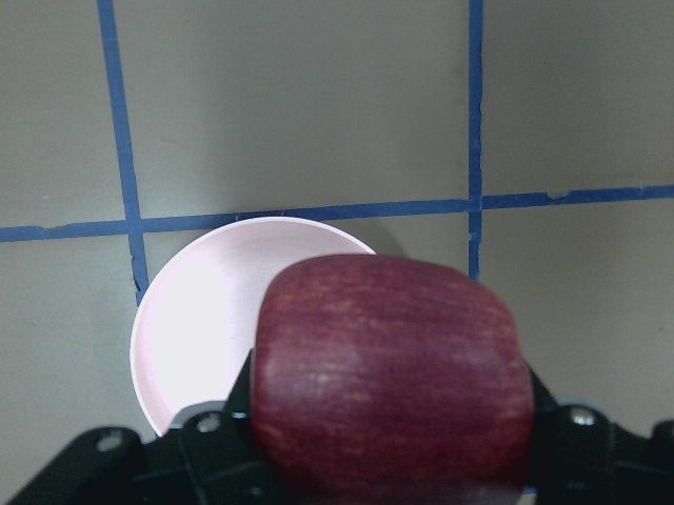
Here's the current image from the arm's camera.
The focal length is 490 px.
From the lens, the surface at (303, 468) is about 10.6 cm away.
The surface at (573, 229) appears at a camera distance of 36.8 cm.
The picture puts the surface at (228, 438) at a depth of 10.2 cm.
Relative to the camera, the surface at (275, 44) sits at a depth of 32.7 cm.
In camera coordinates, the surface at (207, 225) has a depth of 34.4 cm.
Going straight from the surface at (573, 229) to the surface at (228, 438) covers 33.5 cm.
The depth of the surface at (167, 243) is 34.5 cm.
